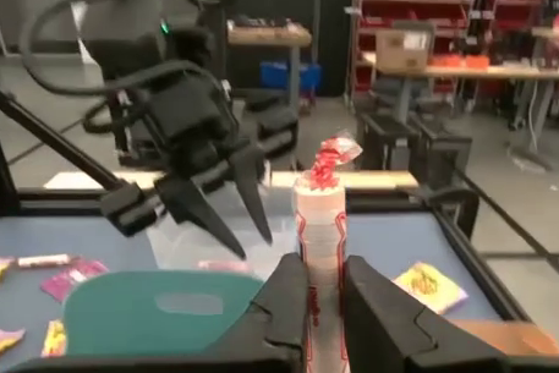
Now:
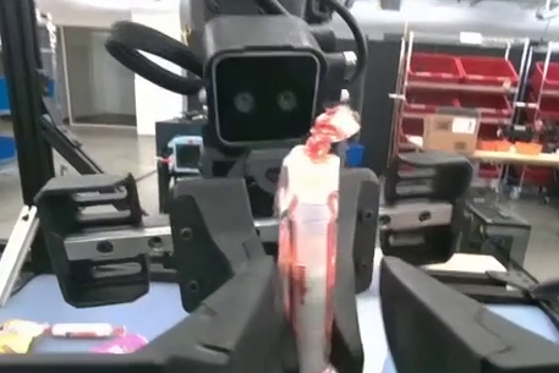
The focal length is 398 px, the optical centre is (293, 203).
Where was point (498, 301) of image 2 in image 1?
[401, 209]
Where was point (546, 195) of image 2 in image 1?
[498, 106]
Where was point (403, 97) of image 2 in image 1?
[359, 11]
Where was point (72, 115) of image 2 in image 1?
[5, 44]
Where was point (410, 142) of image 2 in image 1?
[366, 60]
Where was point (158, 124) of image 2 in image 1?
hidden
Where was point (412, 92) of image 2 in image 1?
[368, 5]
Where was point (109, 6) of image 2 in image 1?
out of view
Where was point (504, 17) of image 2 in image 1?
out of view
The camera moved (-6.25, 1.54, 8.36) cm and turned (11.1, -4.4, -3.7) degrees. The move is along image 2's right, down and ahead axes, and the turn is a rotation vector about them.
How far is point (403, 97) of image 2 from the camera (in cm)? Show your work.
Match in image 1: (359, 11)
Lens distortion: small
With the camera's turn undone = (359, 11) rotated by (-11.1, 4.4, 3.7) degrees = (395, 102)
Disparity in x = 395 - 403 = -8 px, too small to triangulate
Depth: about 368.3 cm
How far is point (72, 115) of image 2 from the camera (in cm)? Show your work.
Match in image 1: (5, 44)
Lens distortion: small
With the camera's turn undone = (5, 44) rotated by (-11.1, 4.4, 3.7) degrees = (71, 118)
Disparity in y = 118 - 115 = 3 px, too small to triangulate
Depth: about 497.1 cm
